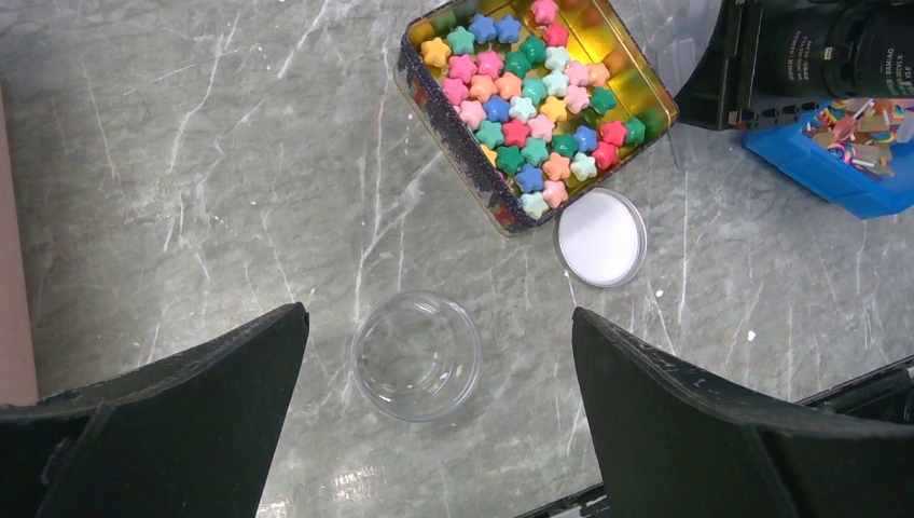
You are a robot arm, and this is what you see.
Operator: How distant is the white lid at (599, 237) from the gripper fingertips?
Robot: About 28.5 centimeters
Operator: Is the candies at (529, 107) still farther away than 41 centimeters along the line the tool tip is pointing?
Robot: No
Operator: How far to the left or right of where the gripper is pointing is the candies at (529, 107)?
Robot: Right 6.4 centimeters
